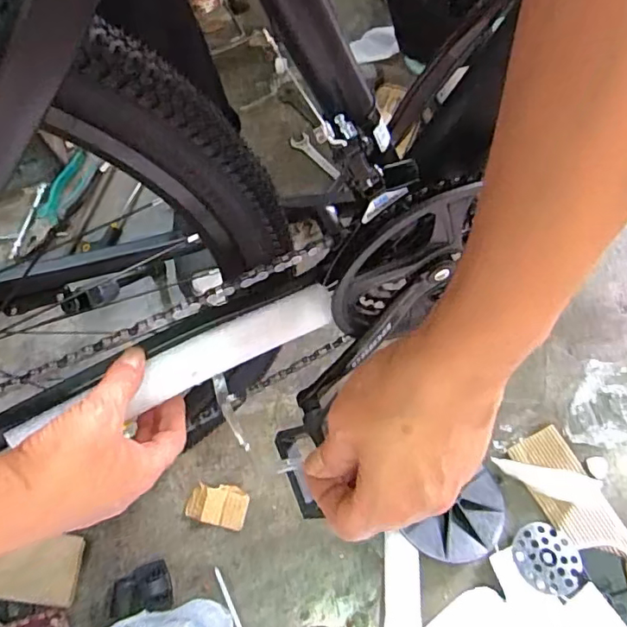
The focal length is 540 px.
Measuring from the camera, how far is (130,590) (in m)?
0.615

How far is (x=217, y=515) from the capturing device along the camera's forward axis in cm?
64.8

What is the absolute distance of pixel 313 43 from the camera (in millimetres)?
292

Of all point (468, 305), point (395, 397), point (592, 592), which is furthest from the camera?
point (592, 592)

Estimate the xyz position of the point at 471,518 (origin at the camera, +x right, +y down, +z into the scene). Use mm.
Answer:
(180, 233, 611)

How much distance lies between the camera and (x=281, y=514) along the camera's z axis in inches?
25.57

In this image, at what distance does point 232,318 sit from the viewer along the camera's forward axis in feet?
1.326

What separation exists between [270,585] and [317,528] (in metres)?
0.083

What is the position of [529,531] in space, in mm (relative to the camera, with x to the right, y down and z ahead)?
(250, 252, 621)

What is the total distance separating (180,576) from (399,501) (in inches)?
18.86

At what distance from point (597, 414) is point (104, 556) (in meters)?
0.625

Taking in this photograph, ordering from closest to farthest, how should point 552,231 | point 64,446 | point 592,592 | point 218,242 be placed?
point 552,231 → point 64,446 → point 218,242 → point 592,592

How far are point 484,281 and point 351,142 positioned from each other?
5.62 inches

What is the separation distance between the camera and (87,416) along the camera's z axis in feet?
1.014

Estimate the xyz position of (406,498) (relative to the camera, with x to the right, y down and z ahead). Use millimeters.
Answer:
(43, 87, 252)

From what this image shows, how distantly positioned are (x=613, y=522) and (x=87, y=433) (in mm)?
608

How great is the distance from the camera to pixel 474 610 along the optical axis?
23.53 inches

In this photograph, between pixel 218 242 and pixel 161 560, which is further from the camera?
pixel 161 560

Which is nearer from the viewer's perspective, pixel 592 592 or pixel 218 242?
pixel 218 242

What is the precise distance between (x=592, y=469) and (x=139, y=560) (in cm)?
55.2

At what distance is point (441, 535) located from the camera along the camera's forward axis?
600mm

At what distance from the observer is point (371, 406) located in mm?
254

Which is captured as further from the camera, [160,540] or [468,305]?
[160,540]
